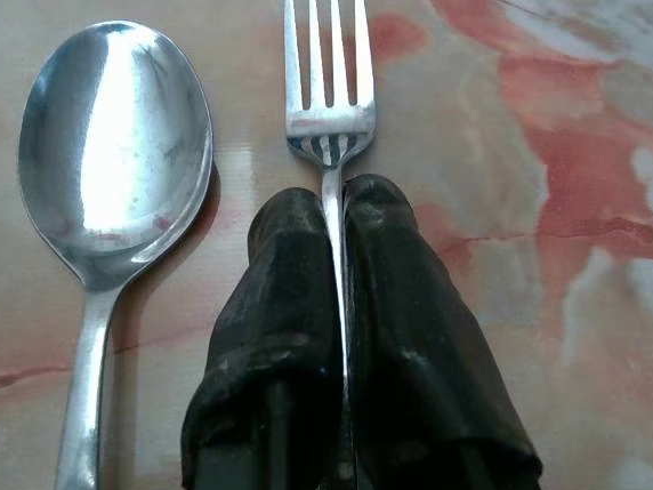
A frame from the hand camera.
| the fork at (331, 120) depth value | 12.0 cm. |
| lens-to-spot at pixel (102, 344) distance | 8.5 cm. |
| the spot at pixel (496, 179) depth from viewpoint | 11.8 cm. |
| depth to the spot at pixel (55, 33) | 12.6 cm. |
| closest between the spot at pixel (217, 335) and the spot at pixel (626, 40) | The spot at pixel (217, 335). |
